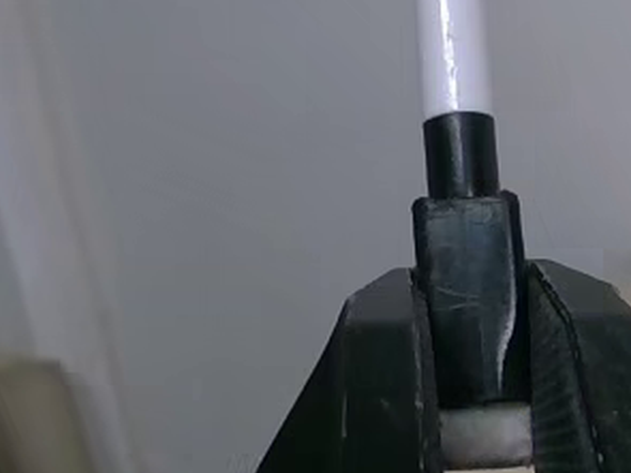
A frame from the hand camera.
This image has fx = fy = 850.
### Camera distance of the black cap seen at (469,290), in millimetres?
93 millimetres

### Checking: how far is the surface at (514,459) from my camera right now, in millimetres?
90 millimetres

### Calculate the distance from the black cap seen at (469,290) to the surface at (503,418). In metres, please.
0.014 metres

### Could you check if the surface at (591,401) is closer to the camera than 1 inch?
no

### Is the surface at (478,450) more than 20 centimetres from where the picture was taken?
no

